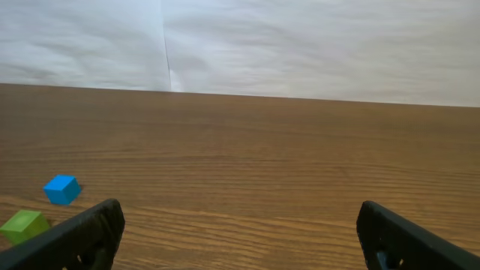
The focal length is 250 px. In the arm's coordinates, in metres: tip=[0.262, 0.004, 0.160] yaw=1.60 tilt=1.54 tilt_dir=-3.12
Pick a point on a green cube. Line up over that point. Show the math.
Green cube: at (27, 224)
Spot straight below the gripper: below the image
Error right in the image ≈ -0.226 m
Error up in the image ≈ 0.105 m
Image right, in the arm's axes = (cos(yaw), sin(yaw)) = (cos(1.60), sin(1.60)) = (-0.029, 1.000)
Image up, in the arm's axes = (-sin(yaw), cos(yaw)) = (-1.000, -0.029)
Move = error right × image right + error up × image up = -0.226 × (-0.029, 1.000) + 0.105 × (-1.000, -0.029) = (-0.098, -0.229) m
Goal = tip + move = (0.262, 0.004) + (-0.098, -0.229) = (0.164, -0.225) m
Length of the move = √((-0.098)² + (-0.229)²) = 0.249 m
Lined up before the move (within 0.02 m)? 0.249 ≥ 0.02, so no
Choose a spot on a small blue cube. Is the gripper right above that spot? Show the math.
Small blue cube: at (62, 190)
Spot straight below the gripper: below the image
Error right in the image ≈ -0.223 m
Error up in the image ≈ 0.159 m
Image right, in the arm's axes = (cos(yaw), sin(yaw)) = (cos(1.60), sin(1.60)) = (-0.029, 1.000)
Image up, in the arm's axes = (-sin(yaw), cos(yaw)) = (-1.000, -0.029)
Move = error right × image right + error up × image up = -0.223 × (-0.029, 1.000) + 0.159 × (-1.000, -0.029) = (-0.153, -0.228) m
Goal = tip + move = (0.262, 0.004) + (-0.153, -0.228) = (0.109, -0.224) m
Length of the move = √((-0.153)² + (-0.228)²) = 0.275 m
Lined up (within 0.02 m)? 0.275 ≥ 0.02, so no
